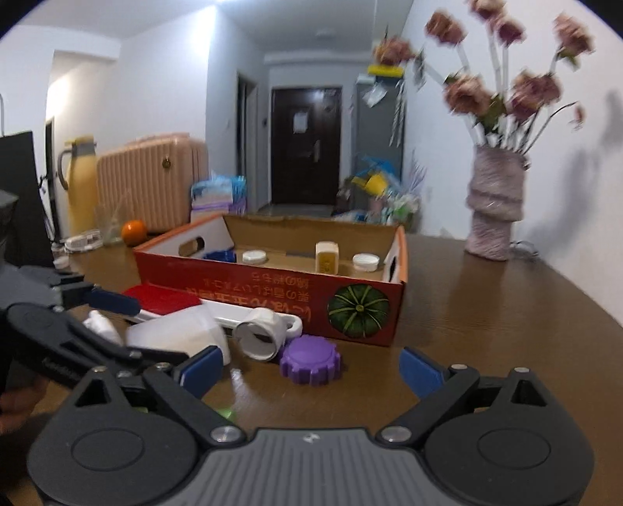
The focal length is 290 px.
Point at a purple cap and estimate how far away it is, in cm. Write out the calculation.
Pixel: (310, 360)
Endpoints: (281, 357), (340, 363)
Size in pixels = √((340 - 281)² + (363 - 357)²) = 59 px
Real size ≈ 5.1 cm
Depth = focal length × real size / size in pixels = 290 × 5.1 / 59 = 25.1 cm
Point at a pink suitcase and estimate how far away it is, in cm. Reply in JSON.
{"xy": [152, 179], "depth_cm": 56.7}
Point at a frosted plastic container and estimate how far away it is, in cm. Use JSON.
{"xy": [175, 335], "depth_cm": 22.0}
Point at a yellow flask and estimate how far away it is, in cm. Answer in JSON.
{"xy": [80, 183], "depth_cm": 58.6}
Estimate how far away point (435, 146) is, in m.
1.589
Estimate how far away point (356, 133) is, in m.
2.716
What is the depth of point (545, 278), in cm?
44.7
